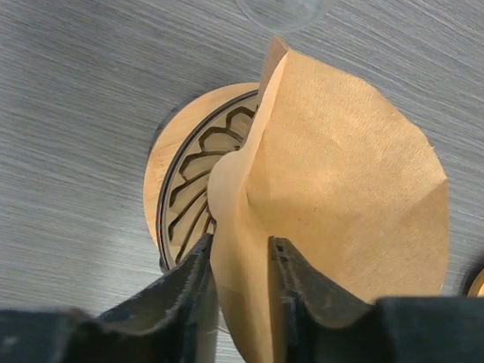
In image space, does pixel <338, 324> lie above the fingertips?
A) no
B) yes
A
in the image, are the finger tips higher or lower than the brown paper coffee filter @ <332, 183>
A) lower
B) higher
A
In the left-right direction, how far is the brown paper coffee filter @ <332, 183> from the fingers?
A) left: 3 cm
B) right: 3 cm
B
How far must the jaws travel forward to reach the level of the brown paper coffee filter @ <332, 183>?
1 cm
